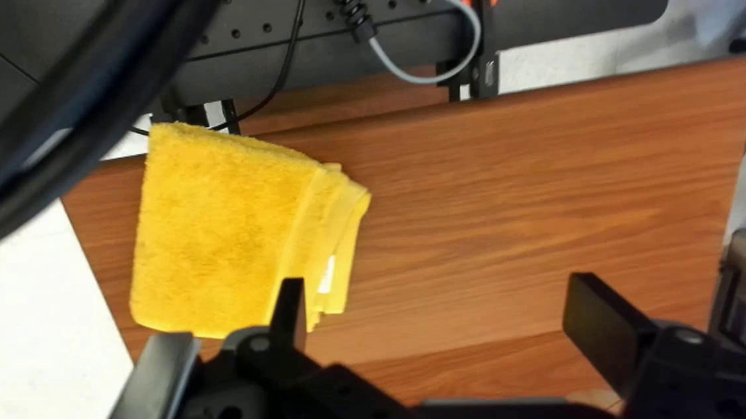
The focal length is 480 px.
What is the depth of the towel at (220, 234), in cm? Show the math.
Real size ≈ 17.4 cm
Endpoints: (138, 221), (352, 256)
Apparent size = √((352 - 138)² + (256 - 221)²) = 217 px
Depth = focal length · real size / apparent size = 480 · 17.4 / 217 = 38.5 cm
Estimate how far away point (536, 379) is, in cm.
53.6
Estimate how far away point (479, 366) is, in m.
0.520
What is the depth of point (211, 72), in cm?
39.4
